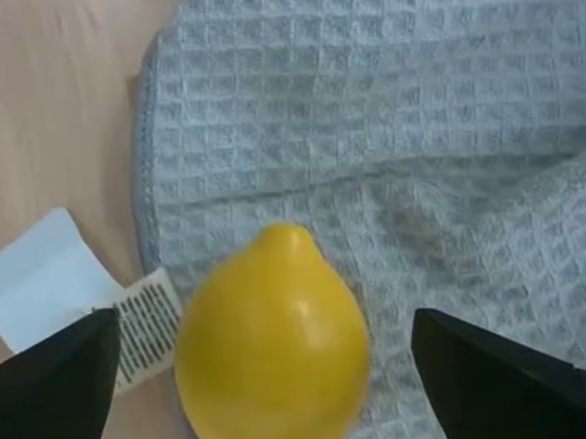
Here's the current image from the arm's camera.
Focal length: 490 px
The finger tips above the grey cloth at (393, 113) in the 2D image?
No.
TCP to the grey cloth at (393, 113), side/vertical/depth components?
Right 31 mm / up 43 mm / forward 36 mm.
